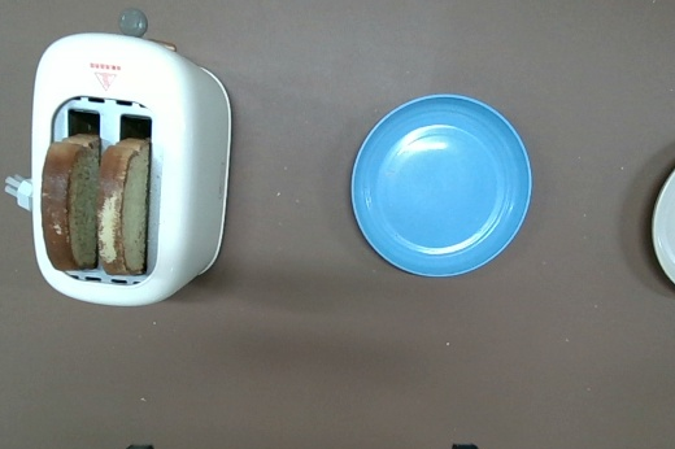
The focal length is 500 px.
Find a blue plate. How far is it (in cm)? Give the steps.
Position in the image: (443, 171)
Endpoints: (441, 95), (441, 275)
Apparent size = 275 - 95 = 180 px
True size ≈ 19.7 cm
Distance = focal length * true size / apparent size = 500 * 19.7 / 180 = 54.7 cm
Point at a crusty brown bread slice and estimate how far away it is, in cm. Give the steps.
Position in the image: (70, 165)
Endpoints: (68, 269), (71, 137)
Apparent size = sqrt((71 - 68)^2 + (269 - 137)^2) = 132 px
True size ≈ 10.0 cm
Distance = focal length * true size / apparent size = 500 * 10.0 / 132 = 37.9 cm
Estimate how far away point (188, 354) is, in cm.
60.8
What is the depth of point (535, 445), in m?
0.641
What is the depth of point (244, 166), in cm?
56.4
